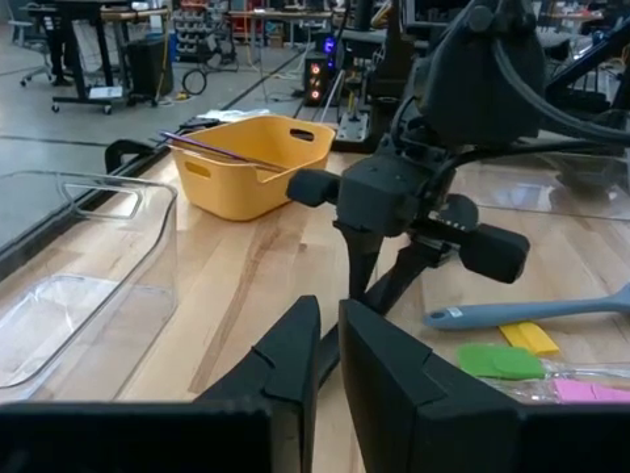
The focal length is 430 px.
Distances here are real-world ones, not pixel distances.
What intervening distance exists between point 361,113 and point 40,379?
29.31 inches

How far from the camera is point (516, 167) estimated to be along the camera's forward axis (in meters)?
0.63

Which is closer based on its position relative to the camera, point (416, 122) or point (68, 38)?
point (416, 122)

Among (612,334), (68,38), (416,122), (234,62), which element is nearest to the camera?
(416,122)

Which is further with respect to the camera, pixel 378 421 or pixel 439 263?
pixel 439 263

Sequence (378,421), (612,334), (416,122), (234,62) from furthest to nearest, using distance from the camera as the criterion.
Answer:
1. (234,62)
2. (612,334)
3. (416,122)
4. (378,421)

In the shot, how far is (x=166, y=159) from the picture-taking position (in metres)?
0.69

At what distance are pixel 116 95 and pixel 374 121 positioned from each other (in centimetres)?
335.5

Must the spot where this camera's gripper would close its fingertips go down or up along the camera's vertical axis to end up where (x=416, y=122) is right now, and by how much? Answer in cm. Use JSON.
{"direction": "up", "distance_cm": 9.6}

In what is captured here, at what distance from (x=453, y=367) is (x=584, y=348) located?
35.2cm

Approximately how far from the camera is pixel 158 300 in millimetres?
384

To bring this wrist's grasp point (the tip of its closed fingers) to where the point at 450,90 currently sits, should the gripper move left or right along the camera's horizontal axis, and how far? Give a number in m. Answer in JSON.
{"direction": "right", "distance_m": 0.072}

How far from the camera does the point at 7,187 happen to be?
2297mm

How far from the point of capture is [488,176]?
0.62 metres

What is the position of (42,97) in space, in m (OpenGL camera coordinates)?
(-2.467, 1.255, -3.679)

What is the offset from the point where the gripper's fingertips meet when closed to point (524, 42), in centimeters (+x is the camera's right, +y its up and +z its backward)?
(10.6, 12.1, -11.8)

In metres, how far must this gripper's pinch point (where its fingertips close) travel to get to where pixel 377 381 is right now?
0.04

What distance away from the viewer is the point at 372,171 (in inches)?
11.46

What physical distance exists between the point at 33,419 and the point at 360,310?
73 mm

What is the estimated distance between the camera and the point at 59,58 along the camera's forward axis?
3518 millimetres

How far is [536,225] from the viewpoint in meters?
0.56

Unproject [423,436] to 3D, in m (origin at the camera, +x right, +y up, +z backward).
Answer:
(0.014, -0.027, -0.057)

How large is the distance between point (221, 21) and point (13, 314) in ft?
14.67

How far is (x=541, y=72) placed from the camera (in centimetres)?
23.2

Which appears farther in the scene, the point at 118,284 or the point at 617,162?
the point at 617,162

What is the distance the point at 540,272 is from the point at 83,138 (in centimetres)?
316.9

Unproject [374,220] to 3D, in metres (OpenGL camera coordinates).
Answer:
(0.039, 0.011, -0.284)
